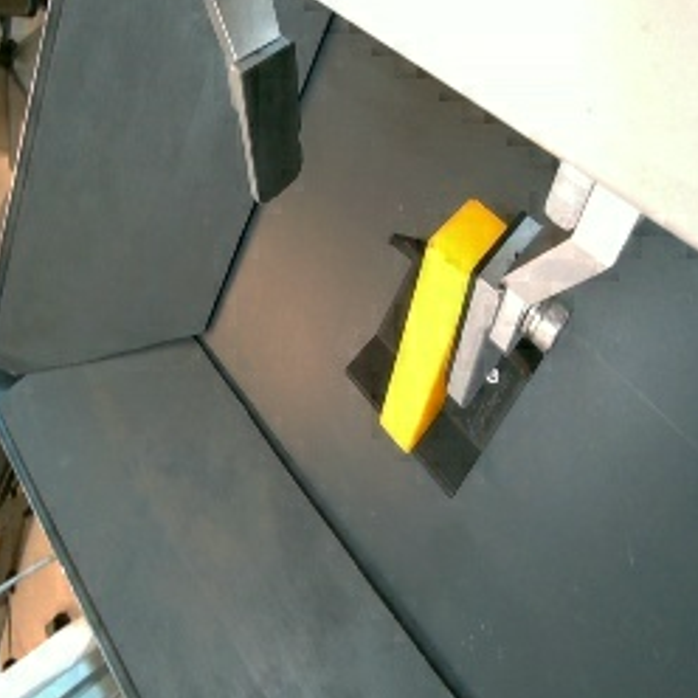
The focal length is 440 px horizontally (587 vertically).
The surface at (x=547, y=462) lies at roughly 350 mm from the camera.
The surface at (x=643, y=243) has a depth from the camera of 310 mm.
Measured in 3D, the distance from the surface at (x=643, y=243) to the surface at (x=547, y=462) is 139 mm.
